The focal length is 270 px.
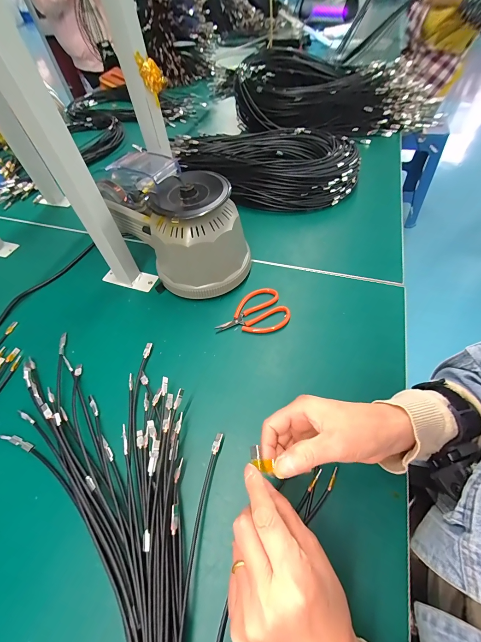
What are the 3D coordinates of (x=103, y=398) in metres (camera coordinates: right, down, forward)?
(-0.185, 0.105, 0.367)

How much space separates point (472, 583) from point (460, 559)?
0.044 feet

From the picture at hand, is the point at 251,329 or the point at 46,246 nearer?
the point at 251,329

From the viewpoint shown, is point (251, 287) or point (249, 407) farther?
point (251, 287)

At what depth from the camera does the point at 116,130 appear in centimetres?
85.9

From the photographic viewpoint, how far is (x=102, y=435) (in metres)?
0.34

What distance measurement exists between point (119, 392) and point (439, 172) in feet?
6.79

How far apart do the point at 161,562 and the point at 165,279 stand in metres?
0.36

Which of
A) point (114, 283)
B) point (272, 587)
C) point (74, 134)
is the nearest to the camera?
point (272, 587)

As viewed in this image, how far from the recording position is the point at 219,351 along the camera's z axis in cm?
39.9

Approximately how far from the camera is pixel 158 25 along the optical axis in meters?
1.01

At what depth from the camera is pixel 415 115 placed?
74.1cm

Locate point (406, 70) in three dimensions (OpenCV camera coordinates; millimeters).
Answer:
(452, -681, 742)

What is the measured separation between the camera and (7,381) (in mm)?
386

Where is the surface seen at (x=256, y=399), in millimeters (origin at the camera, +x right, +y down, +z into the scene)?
(22, 103, 360)

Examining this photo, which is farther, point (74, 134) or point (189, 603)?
point (74, 134)

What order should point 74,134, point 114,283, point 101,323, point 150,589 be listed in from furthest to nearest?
1. point 74,134
2. point 114,283
3. point 101,323
4. point 150,589

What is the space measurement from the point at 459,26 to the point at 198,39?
3.315 ft

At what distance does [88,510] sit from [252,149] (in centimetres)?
76.7

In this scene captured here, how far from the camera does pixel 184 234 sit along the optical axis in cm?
37.4

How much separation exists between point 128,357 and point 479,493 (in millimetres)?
408

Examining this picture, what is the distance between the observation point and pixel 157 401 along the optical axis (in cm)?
34.8

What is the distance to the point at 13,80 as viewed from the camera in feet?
0.83
